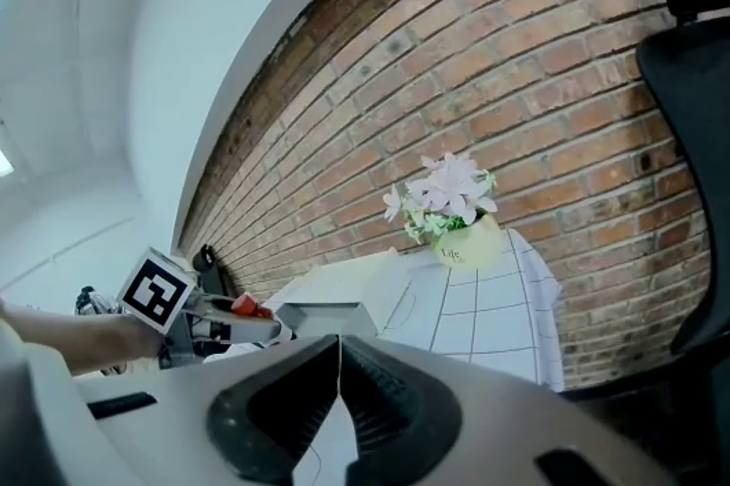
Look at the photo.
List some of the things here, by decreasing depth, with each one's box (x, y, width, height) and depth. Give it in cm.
- pink artificial flower: [383, 184, 19, 39], 36.3 cm
- yellow flower pot: [432, 213, 72, 57], 30.6 cm
- white box: [277, 249, 132, 88], 30.5 cm
- red object: [231, 295, 27, 22], 25.3 cm
- white box: [117, 248, 80, 87], 16.8 cm

